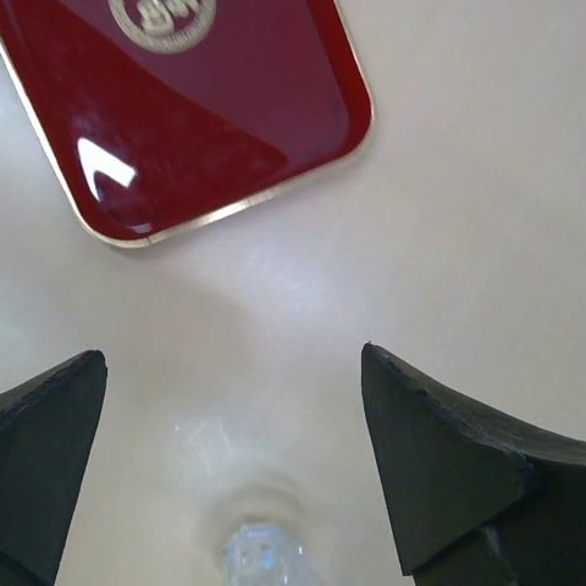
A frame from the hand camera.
> Where is the gold emblem left-right relative to the gripper fingers, and how far?
Probably 1.6 inches to the left.
> how much further forward from the gripper tips to the red tray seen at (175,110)
Roughly 6.4 inches.
> To grab the red tray, do I steer left or right?
From what I can see, left.
> What forward advance puts the fingertips level with the gold emblem?
Close to 7.6 inches.
